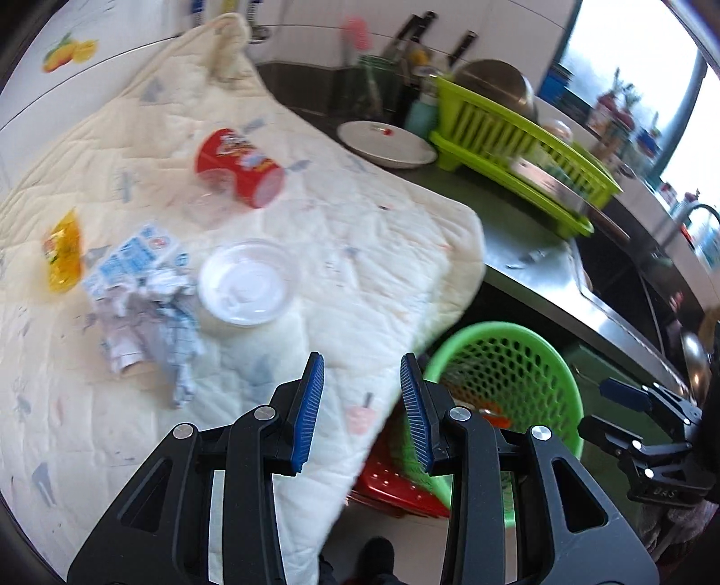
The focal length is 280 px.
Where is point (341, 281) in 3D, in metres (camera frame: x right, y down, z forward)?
(-0.021, -0.009, 0.274)

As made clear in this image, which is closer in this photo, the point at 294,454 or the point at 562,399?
the point at 294,454

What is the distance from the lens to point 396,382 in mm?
237

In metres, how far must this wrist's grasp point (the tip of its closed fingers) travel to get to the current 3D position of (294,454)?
0.07

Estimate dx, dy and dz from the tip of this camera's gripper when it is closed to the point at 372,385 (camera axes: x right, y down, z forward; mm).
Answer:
(9, 45, 92)

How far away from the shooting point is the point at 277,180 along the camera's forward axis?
12.01 inches

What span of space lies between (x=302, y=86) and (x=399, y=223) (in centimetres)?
47.9

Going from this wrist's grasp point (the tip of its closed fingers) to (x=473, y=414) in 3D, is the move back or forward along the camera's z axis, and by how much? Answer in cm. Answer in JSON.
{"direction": "back", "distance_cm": 5.6}

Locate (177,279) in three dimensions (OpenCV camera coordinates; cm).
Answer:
(-12.5, -0.8, 15.8)

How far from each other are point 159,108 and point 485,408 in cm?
72.8

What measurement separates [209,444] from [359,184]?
0.37 m

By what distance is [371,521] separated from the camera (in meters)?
0.69

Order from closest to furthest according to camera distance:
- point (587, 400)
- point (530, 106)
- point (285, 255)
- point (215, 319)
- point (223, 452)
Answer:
point (223, 452) < point (215, 319) < point (285, 255) < point (530, 106) < point (587, 400)

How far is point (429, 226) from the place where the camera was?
35.4cm

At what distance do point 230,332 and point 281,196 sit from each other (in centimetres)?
19.5

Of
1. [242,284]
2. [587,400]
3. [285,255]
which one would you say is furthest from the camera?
[587,400]

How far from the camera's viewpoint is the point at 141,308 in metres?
0.15

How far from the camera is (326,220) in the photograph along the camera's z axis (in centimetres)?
32.1

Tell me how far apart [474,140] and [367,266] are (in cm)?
34.8

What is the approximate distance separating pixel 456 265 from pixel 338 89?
513mm

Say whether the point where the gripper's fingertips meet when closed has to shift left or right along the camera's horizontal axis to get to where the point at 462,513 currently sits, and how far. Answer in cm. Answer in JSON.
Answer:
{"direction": "right", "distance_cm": 2.1}

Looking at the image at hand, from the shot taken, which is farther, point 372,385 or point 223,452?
point 372,385

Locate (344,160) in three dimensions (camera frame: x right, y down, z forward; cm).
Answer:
(-2.8, -20.3, 39.8)

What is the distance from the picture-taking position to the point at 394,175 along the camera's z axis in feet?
1.35

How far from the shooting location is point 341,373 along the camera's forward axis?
222 mm

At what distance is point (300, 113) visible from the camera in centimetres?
55.5

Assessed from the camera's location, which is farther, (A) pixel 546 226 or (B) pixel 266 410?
(A) pixel 546 226
